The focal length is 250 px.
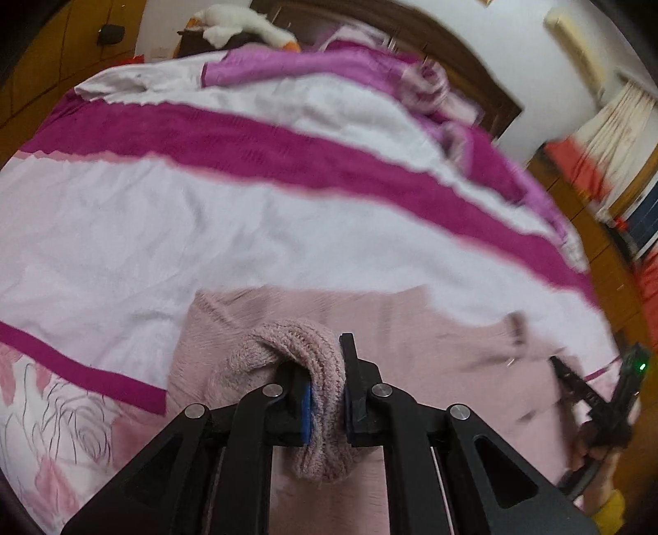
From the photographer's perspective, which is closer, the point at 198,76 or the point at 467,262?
the point at 467,262

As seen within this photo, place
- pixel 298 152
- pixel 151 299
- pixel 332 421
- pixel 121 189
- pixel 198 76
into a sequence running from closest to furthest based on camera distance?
1. pixel 332 421
2. pixel 151 299
3. pixel 121 189
4. pixel 298 152
5. pixel 198 76

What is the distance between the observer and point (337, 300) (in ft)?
0.544

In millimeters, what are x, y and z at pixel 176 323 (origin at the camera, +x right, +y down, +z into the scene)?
(-86, 27, 122)

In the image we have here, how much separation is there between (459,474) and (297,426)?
0.163 ft

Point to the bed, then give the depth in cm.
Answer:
[206,231], 16.5 cm

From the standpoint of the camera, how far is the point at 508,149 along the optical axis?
1578mm

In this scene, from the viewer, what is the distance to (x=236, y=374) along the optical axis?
97 mm

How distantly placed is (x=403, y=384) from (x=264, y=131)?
318 millimetres

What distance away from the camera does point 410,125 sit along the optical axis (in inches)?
16.91

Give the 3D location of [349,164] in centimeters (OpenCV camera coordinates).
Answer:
(2.7, -14.4, 30.4)

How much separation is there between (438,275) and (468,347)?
0.252 ft

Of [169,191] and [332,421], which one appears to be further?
[169,191]

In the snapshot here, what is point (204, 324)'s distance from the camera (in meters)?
0.121

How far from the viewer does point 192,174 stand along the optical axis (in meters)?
0.195

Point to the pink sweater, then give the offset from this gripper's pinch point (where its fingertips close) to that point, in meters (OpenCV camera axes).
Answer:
(411, 329), offset (0.060, 0.004, 0.043)

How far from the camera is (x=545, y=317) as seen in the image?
29.6 centimetres

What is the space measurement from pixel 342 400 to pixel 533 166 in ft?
8.611

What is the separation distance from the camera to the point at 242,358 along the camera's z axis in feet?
0.324
